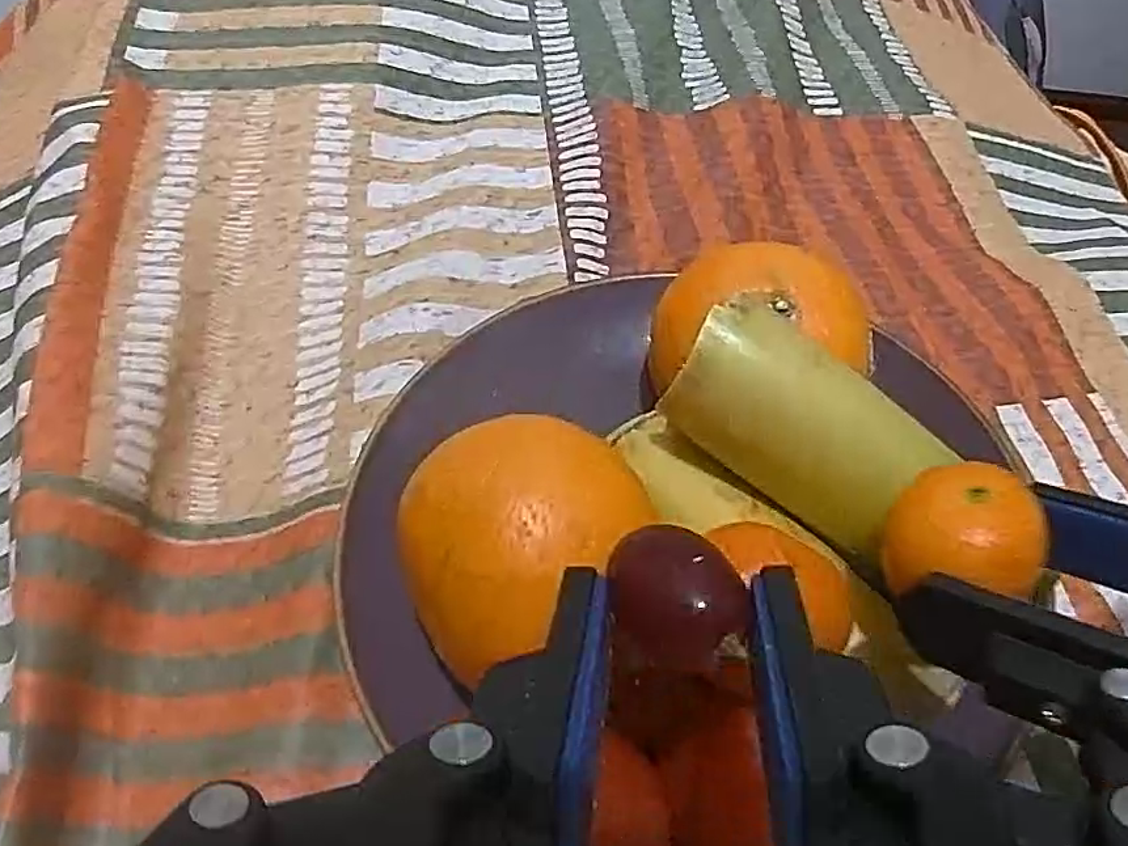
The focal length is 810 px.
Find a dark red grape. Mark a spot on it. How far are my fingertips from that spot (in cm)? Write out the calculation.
Where the fingertips would meet: at (684, 598), depth ≈ 13.1 cm
Dark red grape: at (679, 604), depth ≈ 11.2 cm
Ahead = object depth - fingertip depth = 11.2 - 13.1 = -1.9 cm
Right of the fingertips ≈ -0.1 cm
Down from the fingertips ≈ -0.4 cm
Total distance = √(ahead² + right² + down²) = √((-1.9)² + (-0.1)² + (-0.4)²) = 1.9 cm
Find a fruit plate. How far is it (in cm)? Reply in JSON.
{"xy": [569, 355], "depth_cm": 24.3}
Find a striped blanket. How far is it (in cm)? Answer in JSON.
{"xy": [110, 550], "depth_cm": 17.0}
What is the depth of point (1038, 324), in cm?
29.6
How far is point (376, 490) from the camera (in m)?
0.20
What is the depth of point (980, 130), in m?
0.40
